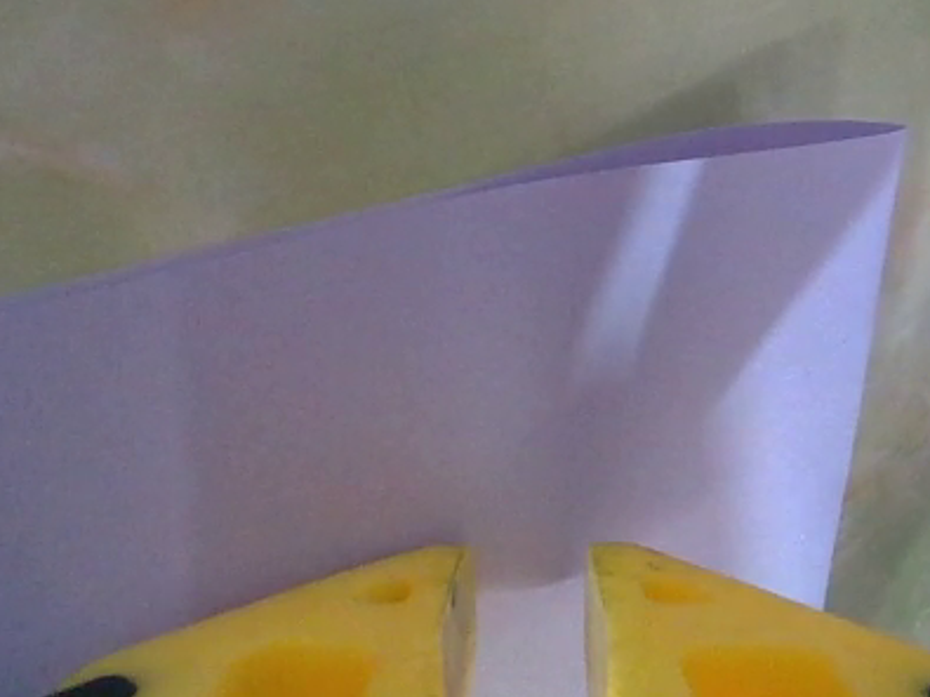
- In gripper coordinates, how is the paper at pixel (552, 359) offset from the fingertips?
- right: 0.002 m, up: 0.021 m, forward: 0.000 m
